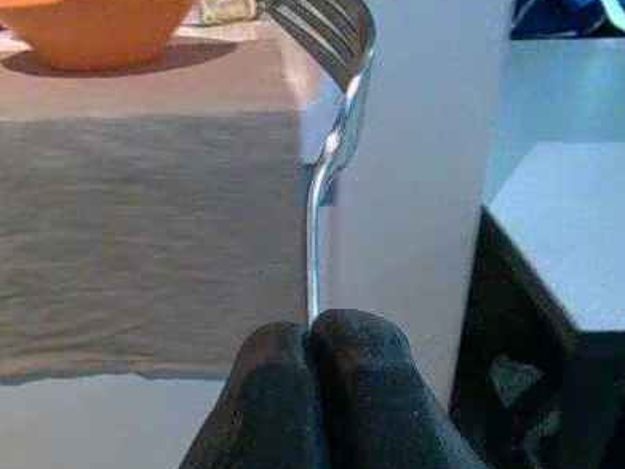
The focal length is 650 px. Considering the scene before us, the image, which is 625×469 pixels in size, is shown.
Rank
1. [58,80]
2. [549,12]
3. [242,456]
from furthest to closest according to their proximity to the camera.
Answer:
[549,12], [58,80], [242,456]

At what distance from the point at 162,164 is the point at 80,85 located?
118 millimetres

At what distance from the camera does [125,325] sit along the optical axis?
467 mm

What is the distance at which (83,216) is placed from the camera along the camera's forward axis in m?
0.416

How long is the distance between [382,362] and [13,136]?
1.226 ft

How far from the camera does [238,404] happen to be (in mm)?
72

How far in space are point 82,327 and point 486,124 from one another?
0.314 m

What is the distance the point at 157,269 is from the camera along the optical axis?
1.447 feet

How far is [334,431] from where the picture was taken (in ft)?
0.231

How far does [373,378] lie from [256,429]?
16 millimetres

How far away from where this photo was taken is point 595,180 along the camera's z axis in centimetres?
51.3

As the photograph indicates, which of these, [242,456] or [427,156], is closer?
[242,456]

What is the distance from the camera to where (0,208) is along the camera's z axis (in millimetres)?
410

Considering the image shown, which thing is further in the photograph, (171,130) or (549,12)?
(549,12)

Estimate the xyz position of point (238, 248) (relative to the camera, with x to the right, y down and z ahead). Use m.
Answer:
(-0.051, 0.010, 0.434)

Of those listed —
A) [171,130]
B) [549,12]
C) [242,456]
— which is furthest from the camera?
[549,12]

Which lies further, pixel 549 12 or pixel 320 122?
pixel 549 12

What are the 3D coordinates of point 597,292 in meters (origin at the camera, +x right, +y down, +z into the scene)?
(0.159, 0.033, 0.374)

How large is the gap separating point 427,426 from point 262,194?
13.88 inches

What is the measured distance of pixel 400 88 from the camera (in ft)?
1.279

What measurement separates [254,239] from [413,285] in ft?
0.381

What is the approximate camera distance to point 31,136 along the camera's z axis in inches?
15.33

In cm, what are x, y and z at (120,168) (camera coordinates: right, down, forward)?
(-12.1, -4.1, 40.1)
